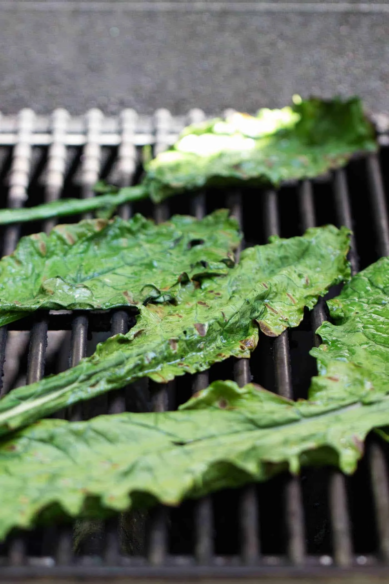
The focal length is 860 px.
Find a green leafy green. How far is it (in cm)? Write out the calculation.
Pixel: (263, 146)
Endpoints: (147, 173), (369, 124)
Span in the image = sqrt((369 - 147)**2 + (173 - 124)**2) = 227 px
Actual span ~ 13.7 cm
Distance = focal length * actual span / span in the image = 860 * 13.7 / 227 = 51.9 cm
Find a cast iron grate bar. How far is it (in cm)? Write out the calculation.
Pixel: (336, 478)
Endpoints: (304, 180), (345, 566)
Span in the image = sqrt((345 - 304)**2 + (566 - 180)**2) = 388 px
Actual span ~ 16.4 cm
Distance = focal length * actual span / span in the image = 860 * 16.4 / 388 = 36.4 cm
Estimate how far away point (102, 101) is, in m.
0.612
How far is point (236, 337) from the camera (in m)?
0.414
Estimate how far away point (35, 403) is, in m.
0.378
